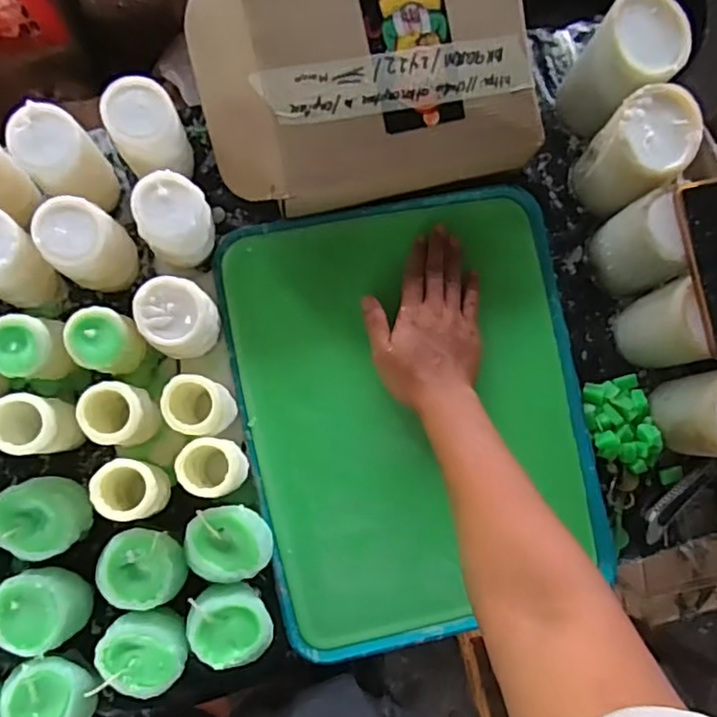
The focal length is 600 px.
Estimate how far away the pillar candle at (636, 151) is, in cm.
60.5
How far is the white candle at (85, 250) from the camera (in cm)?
54.0
